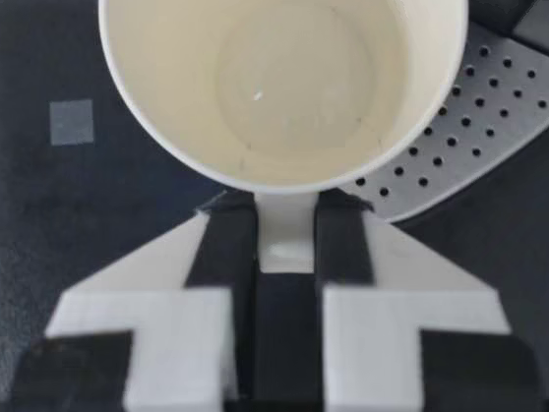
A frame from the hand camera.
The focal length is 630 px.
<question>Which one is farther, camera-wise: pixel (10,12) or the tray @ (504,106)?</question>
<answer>pixel (10,12)</answer>
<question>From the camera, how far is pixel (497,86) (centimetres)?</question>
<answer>22.1</answer>
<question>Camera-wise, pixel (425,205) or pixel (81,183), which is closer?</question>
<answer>pixel (425,205)</answer>
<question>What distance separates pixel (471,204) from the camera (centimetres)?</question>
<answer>25.2</answer>
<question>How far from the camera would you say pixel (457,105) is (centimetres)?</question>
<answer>22.2</answer>
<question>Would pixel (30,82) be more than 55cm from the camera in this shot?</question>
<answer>no</answer>
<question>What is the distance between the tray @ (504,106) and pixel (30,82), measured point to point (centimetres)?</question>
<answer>19.5</answer>
